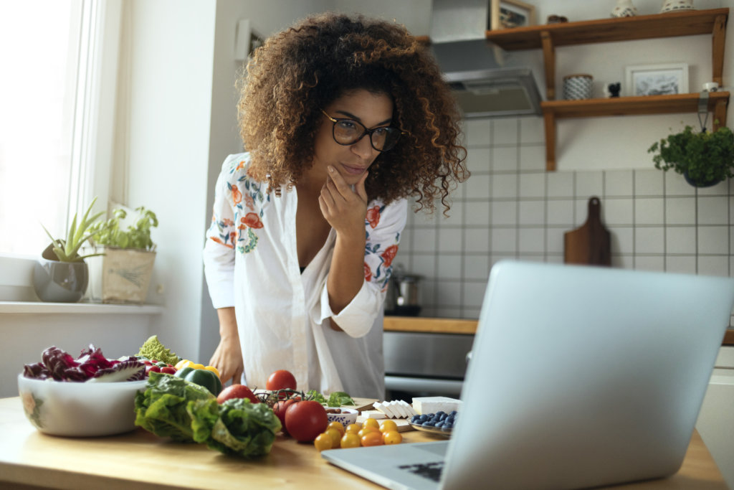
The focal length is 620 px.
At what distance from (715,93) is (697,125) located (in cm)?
26

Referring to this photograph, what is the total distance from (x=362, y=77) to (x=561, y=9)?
2087mm

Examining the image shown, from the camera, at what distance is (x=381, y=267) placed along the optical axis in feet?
4.41

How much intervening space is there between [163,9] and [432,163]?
127 cm

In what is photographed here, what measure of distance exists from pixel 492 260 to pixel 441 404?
2.10m

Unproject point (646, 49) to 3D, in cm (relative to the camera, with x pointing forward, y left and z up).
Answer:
(277, -126, 88)

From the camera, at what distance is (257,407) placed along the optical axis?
0.65 metres

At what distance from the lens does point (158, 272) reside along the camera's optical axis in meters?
2.03

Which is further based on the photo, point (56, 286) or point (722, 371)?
point (722, 371)

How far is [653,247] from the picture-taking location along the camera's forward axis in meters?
2.71

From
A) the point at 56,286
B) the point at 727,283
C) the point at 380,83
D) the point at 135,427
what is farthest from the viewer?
the point at 56,286

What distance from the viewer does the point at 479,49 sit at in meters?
2.65

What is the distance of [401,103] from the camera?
1.26 m

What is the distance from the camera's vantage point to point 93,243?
71.6 inches

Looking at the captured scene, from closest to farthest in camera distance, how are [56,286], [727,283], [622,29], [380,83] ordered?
[727,283]
[380,83]
[56,286]
[622,29]

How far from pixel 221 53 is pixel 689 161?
5.96 feet

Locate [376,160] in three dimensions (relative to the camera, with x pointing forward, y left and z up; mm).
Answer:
(1407, -22, 193)

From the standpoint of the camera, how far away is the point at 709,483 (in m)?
0.63

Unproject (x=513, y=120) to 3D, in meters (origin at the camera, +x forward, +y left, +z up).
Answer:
(2.96, -0.70, 0.60)

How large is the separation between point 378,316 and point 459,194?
1552 millimetres

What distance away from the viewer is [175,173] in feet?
6.70

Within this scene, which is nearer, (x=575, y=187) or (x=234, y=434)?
(x=234, y=434)

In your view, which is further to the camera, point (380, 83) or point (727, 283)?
point (380, 83)
